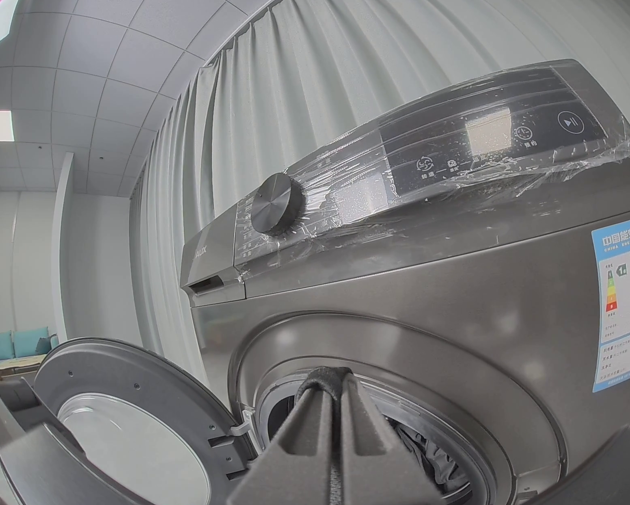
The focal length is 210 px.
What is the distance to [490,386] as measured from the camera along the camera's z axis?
0.10m

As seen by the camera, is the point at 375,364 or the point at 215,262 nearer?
the point at 375,364

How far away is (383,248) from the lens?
14.2 centimetres

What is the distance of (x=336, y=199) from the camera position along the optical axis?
162mm

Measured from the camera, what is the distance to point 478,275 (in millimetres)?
106

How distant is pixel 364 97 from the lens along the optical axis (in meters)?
0.73

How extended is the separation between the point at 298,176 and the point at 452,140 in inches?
5.25

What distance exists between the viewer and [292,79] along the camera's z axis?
0.94m

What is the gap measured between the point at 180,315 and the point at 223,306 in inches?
56.00

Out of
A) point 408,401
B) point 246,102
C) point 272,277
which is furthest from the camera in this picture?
point 246,102

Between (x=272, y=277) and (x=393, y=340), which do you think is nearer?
(x=393, y=340)

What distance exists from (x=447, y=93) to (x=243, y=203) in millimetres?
239

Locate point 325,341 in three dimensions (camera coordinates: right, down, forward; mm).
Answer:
(9, 83, 186)

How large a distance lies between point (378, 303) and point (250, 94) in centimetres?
142.9

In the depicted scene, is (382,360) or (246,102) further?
(246,102)

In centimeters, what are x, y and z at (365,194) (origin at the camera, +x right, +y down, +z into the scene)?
(3.6, -4.2, 14.6)

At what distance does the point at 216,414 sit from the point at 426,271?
0.35 metres

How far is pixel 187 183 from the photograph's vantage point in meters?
1.36

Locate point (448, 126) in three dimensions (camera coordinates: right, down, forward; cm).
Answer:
(8.8, -8.7, 11.4)

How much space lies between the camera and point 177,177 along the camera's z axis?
1.48 m

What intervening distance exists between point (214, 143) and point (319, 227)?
57.59 inches

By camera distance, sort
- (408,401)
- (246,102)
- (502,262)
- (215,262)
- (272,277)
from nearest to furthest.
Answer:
1. (502,262)
2. (408,401)
3. (272,277)
4. (215,262)
5. (246,102)

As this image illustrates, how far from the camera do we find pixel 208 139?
51.20 inches
